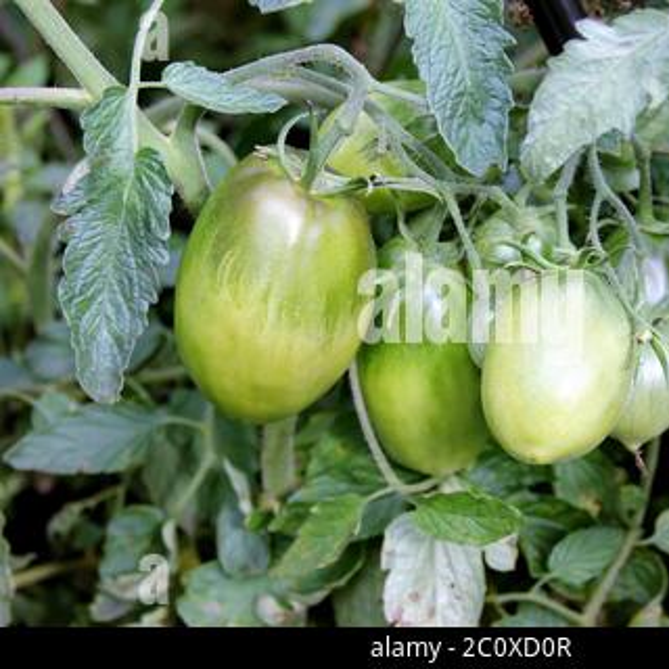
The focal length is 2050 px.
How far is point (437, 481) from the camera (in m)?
0.68
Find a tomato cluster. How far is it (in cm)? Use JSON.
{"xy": [427, 387], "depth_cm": 62.0}
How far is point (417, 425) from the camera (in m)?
0.63
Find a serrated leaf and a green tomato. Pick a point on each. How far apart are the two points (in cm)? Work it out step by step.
Serrated leaf: pixel (113, 245), depth ≈ 57.0 cm
Green tomato: pixel (270, 293), depth ≈ 58.9 cm
Difference across the image ≈ 4.4 cm
Depth difference = 58.9 - 57.0 = 1.9 cm
Straight-line distance = sqrt(difference across the image^2 + depth difference^2) = sqrt(4.4^2 + 1.9^2) = 4.8 cm
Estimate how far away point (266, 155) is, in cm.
60.5
